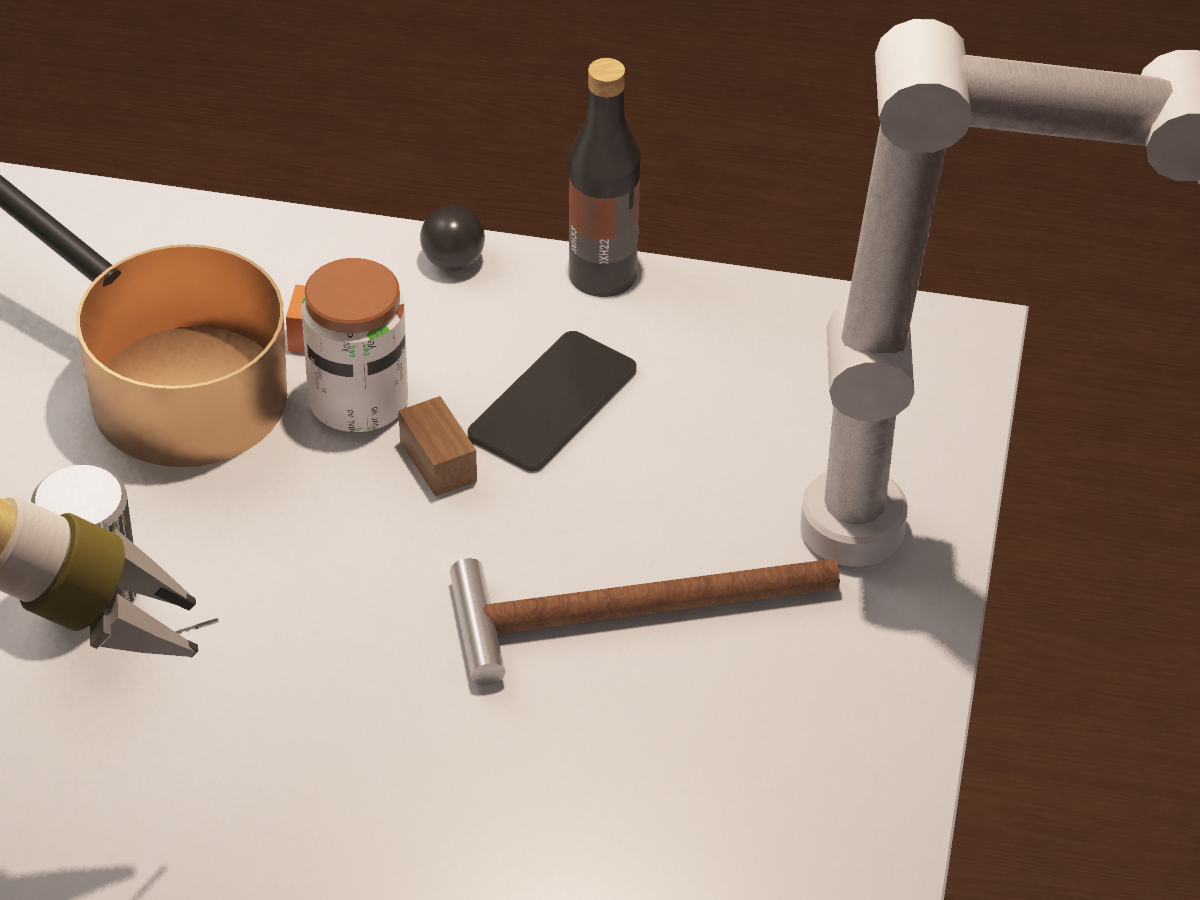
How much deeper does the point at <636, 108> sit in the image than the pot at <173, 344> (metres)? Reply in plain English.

Roughly 1.66 m farther from the camera.

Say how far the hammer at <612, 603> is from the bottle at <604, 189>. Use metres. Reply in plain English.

About 0.38 m apart.

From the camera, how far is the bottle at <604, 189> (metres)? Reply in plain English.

Looks like 2.73 m.

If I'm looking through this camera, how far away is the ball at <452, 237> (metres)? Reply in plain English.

Roughly 2.80 m from the viewpoint.

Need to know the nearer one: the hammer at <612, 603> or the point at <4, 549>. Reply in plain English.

I'd say the point at <4, 549>.

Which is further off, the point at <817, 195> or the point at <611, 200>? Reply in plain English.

That would be the point at <817, 195>.

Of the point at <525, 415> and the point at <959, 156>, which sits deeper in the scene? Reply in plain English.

The point at <959, 156> sits farther back.

